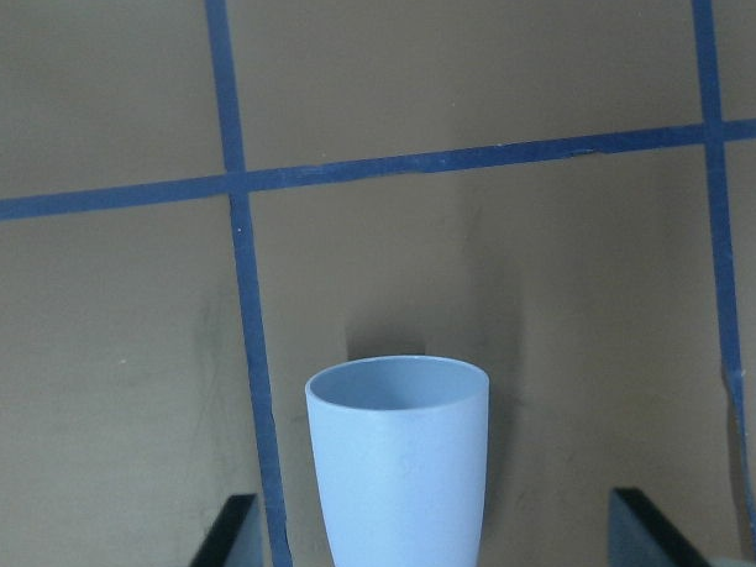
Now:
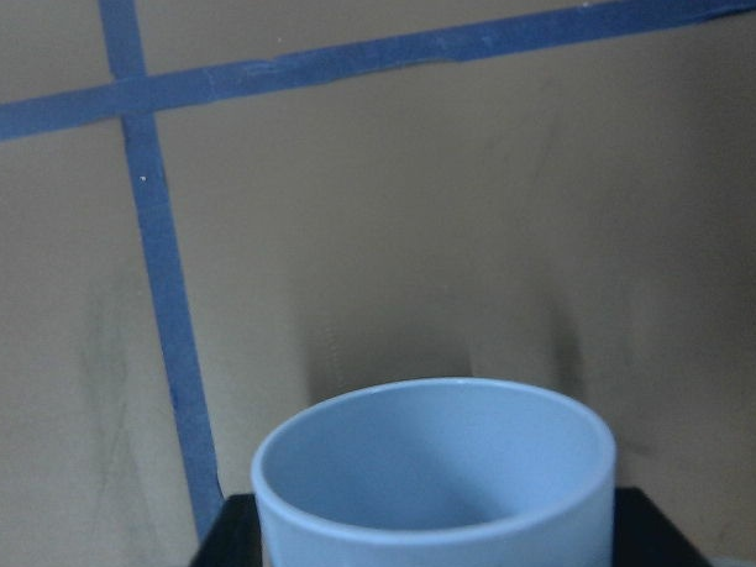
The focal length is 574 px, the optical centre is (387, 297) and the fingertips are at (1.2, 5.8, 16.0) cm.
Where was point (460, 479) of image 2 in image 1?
[414, 404]
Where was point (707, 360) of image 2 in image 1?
[563, 351]
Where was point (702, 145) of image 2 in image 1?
[563, 226]
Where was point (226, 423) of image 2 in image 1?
[279, 377]
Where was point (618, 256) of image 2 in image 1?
[512, 288]
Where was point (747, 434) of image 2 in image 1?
[586, 396]
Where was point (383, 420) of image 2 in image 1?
[374, 379]
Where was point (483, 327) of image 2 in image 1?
[433, 327]
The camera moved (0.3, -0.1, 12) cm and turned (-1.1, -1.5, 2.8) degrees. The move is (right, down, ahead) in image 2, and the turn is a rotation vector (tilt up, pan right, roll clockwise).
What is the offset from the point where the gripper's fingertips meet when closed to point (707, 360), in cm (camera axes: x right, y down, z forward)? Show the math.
In image 1: (563, 351)
Lens distortion: small
Corrected for the turn = (563, 351) rotated by (1.1, 1.5, -2.8) degrees = (581, 331)
Parallax in x = 581 - 707 = -126 px
Pixels from centre = 581 - 387 = 194 px
Depth = (focal length * move right - pixels from centre * move ahead) / parallax = (574 * 0.3 - 194 * 12) / (-126) = (172.2 - 2328) / (-126) = -2155.8 / (-126) = 17.1 cm
Right of the camera = (x - centre x) * depth / focal length = (707 - 387) * 17.1 / 574 = 9.5 cm
Down from the camera = (y - centre y) * depth / focal length = (360 - 297) * 17.1 / 574 = 1.9 cm
From the fingertips = (right, down, depth) - fingertips = (9.5, 1.9, 17.1) - (1.2, 5.8, 16.0) = (8.3, -3.9, 1.1) cm
Would closing now pinch that exact spot? no
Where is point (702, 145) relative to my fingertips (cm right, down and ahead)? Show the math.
In image 1: (563, 226)
Lens distortion: small
Corrected for the turn = (563, 226) rotated by (1.1, 1.5, -2.8) degrees = (576, 205)
Parallax in x = 576 - 702 = -126 px
Pixels from centre = 576 - 387 = 189 px
Depth = (focal length * move right - pixels from centre * move ahead) / parallax = (574 * 0.3 - 189 * 12) / (-126) = (172.2 - 2268) / (-126) = -2095.8 / (-126) = 16.6 cm
Right of the camera = (x - centre x) * depth / focal length = (702 - 387) * 16.6 / 574 = 9.1 cm
Down from the camera = (y - centre y) * depth / focal length = (145 - 297) * 16.6 / 574 = -4.4 cm
From the fingertips = (right, down, depth) - fingertips = (9.1, -4.4, 16.6) - (1.2, 5.8, 16.0) = (7.9, -10.2, 0.6) cm
Would closing now pinch that exact spot? no
